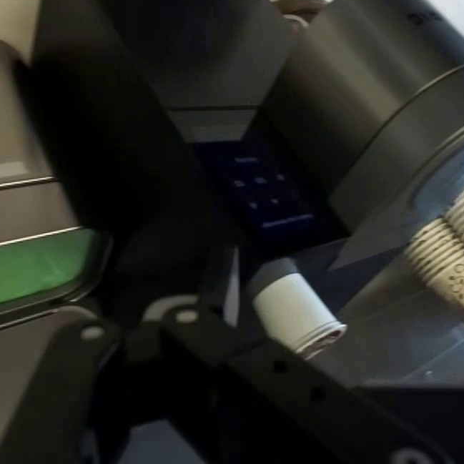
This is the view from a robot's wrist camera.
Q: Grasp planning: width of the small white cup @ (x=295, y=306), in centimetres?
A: 4.0 cm
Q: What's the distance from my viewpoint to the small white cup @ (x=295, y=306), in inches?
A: 12.7 in
